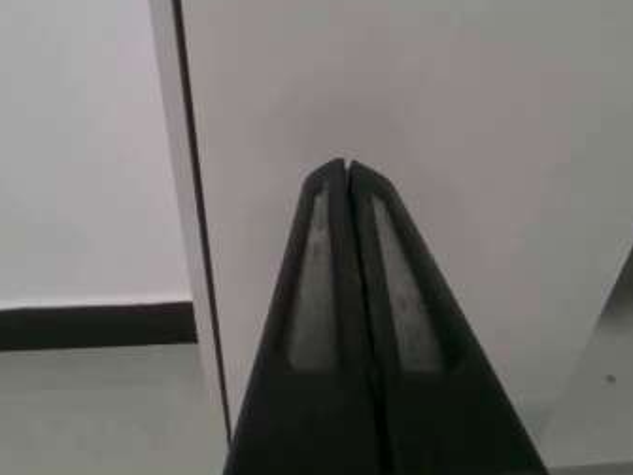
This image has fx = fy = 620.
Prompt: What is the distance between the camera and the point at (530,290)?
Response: 37.2 centimeters.

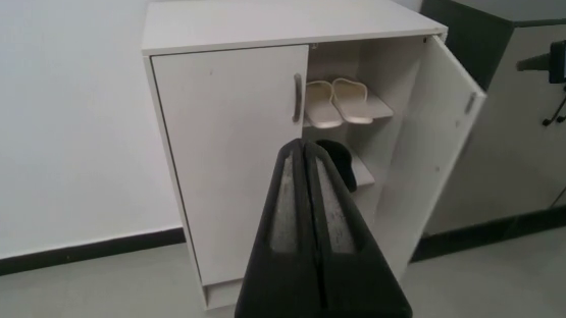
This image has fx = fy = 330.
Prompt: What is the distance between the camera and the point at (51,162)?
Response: 83.6 centimeters.

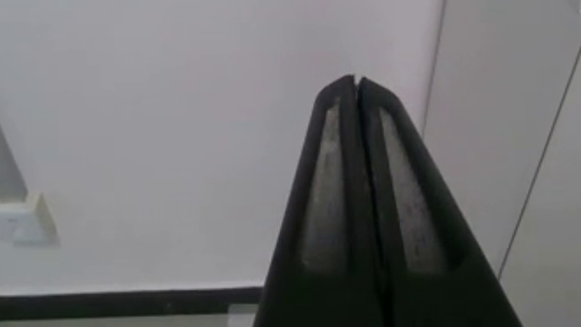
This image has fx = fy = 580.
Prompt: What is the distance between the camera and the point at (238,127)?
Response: 76.7 centimeters.

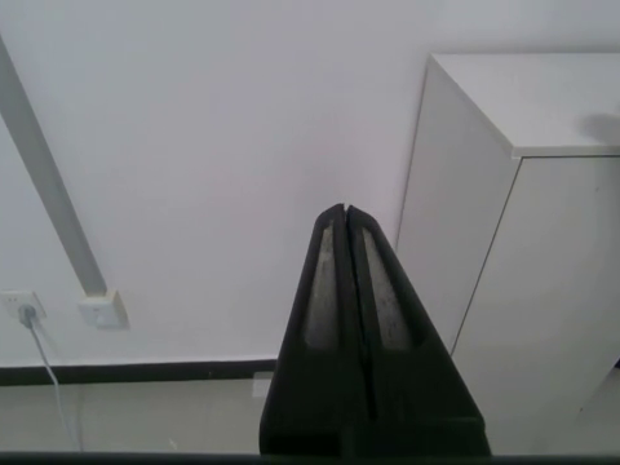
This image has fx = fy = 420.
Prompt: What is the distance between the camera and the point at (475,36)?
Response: 56.0 centimeters.

